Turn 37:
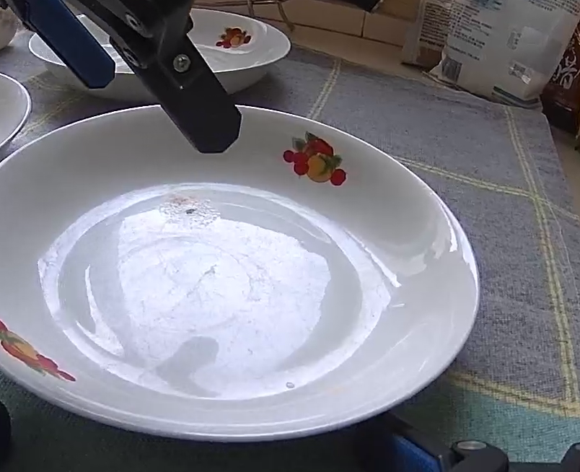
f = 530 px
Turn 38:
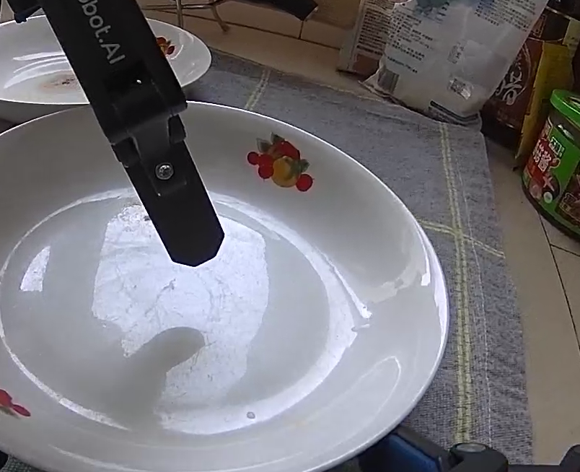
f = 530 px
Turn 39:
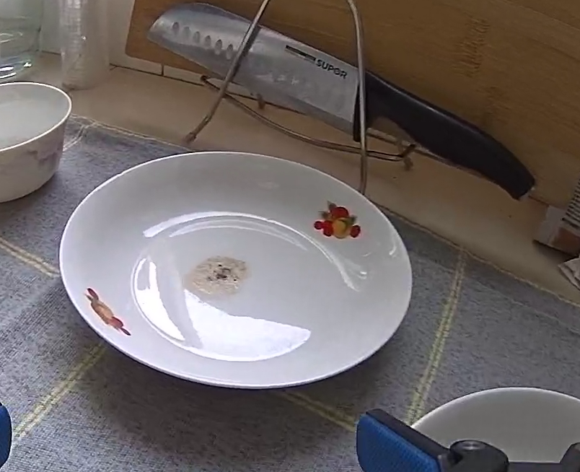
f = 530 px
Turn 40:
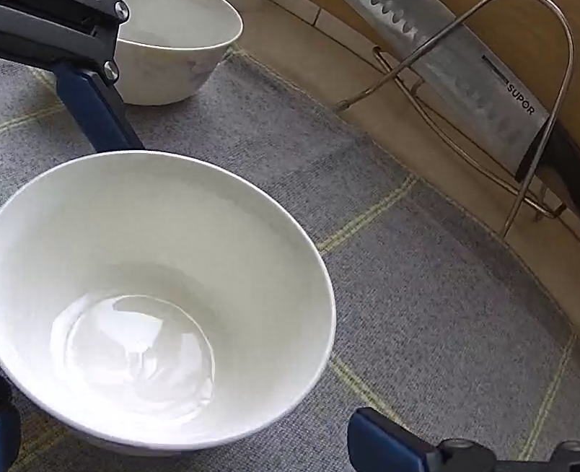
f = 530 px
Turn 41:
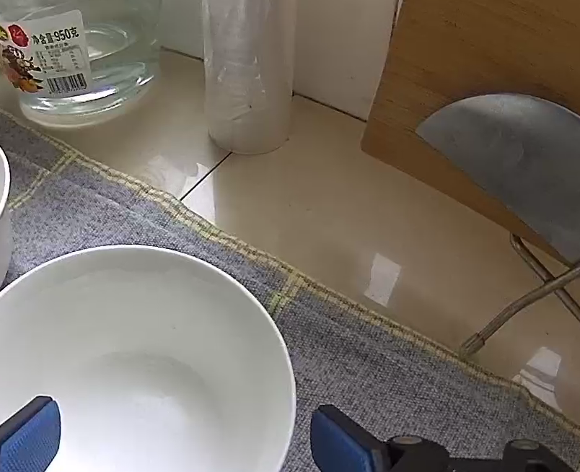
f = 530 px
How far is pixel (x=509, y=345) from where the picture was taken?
22.4 centimeters
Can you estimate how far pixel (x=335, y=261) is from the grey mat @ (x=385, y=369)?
5.9 centimeters
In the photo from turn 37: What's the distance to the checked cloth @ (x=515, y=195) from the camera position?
30.0 centimeters
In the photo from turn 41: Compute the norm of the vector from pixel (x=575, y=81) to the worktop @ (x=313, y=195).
15.0 centimeters
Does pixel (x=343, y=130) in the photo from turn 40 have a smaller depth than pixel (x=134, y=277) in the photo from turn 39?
No
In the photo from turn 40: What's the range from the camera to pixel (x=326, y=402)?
21.3 centimeters
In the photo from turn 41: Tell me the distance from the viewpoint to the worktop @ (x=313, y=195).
27.8 centimeters
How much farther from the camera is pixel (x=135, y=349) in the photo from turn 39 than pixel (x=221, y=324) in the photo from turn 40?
4.6 centimeters
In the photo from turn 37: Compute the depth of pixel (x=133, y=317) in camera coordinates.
17.4 centimeters
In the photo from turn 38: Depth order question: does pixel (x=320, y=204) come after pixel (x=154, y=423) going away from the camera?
Yes
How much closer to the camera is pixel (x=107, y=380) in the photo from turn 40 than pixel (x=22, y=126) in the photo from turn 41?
14.8 centimeters
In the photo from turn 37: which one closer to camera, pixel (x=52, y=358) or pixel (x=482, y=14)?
Pixel (x=52, y=358)
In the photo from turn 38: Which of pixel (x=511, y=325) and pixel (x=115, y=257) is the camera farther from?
Pixel (x=511, y=325)
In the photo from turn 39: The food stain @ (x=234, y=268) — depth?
30.0 centimeters
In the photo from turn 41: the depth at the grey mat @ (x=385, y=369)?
21.1 centimeters
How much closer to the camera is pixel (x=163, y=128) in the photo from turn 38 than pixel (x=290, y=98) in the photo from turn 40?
23.5 centimeters
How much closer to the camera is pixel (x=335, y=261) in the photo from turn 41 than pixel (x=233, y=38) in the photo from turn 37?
16.6 centimeters
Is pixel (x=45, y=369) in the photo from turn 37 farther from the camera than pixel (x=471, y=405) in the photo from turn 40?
No
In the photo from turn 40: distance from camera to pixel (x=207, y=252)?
17.7 centimeters
